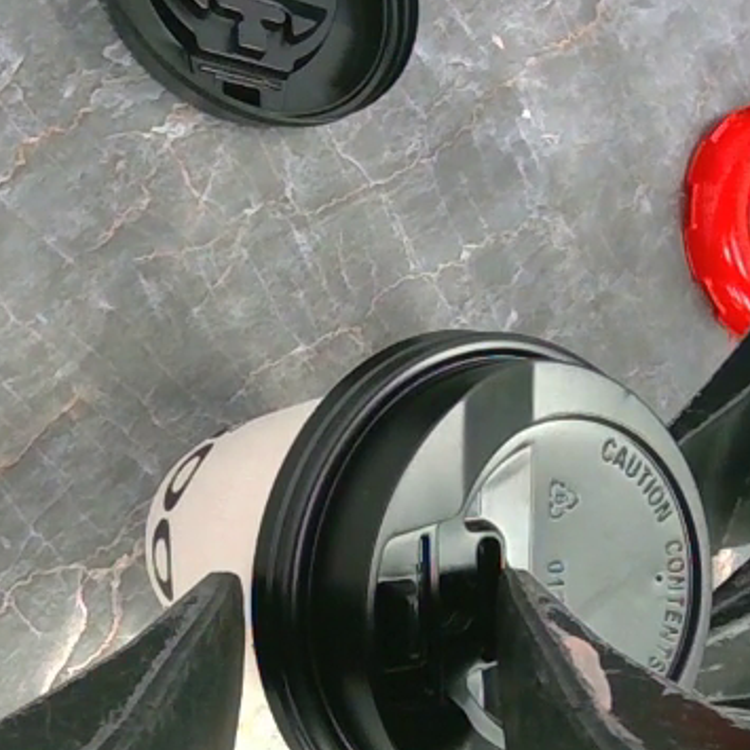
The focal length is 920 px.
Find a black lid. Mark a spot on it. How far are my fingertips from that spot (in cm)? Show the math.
Where the fingertips would meet: pixel (365, 594), depth ≈ 14.9 cm
Black lid: pixel (279, 45), depth ≈ 24.5 cm
Forward = object depth - fingertip depth = 24.5 - 14.9 = 9.6 cm
Right of the fingertips ≈ -2.4 cm
Down from the fingertips ≈ -13.6 cm
Distance = √(forward² + right² + down²) = √(9.6² + (-2.4)² + (-13.6)²) = 16.8 cm
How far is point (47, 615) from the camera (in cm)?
22.3
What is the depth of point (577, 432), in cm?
15.3
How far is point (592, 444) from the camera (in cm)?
15.5
